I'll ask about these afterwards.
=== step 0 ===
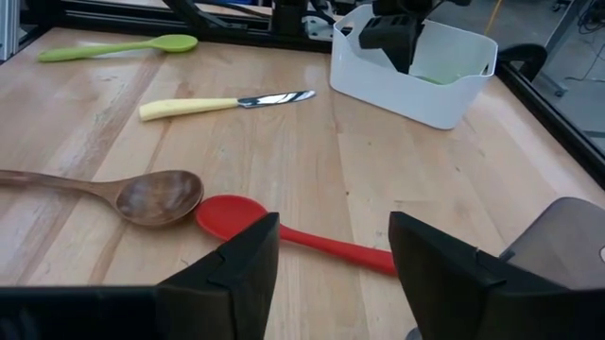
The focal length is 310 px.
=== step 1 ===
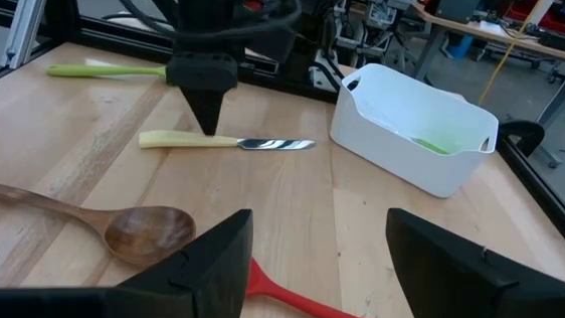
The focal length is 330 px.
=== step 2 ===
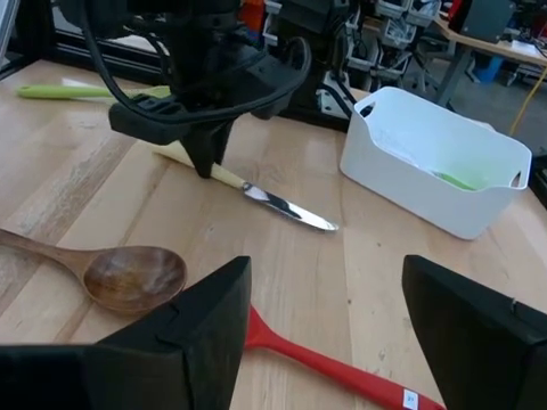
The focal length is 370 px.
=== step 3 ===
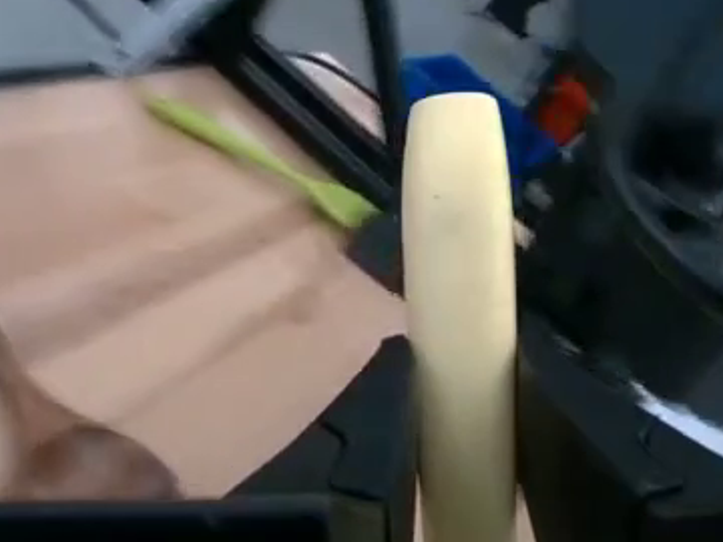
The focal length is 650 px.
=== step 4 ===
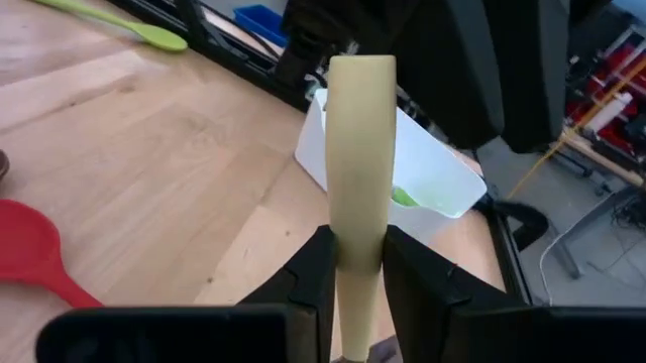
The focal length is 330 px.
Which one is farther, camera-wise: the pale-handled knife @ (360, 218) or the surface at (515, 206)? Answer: The surface at (515, 206)
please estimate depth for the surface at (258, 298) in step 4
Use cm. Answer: 6.1 centimetres
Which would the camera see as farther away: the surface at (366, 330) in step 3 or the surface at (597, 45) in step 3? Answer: The surface at (366, 330) in step 3
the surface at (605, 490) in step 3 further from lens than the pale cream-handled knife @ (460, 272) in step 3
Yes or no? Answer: No
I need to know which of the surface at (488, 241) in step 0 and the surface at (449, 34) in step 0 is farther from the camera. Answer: The surface at (449, 34) in step 0
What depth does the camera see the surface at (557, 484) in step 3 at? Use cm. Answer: 7.8 centimetres
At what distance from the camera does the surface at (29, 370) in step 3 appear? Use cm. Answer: 30.9 centimetres
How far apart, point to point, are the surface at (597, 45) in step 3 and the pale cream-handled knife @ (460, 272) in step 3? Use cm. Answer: 11.2 centimetres
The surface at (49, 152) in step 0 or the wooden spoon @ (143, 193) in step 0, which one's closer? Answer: The wooden spoon @ (143, 193) in step 0
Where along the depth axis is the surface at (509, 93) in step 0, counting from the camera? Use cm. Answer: 48.4 centimetres
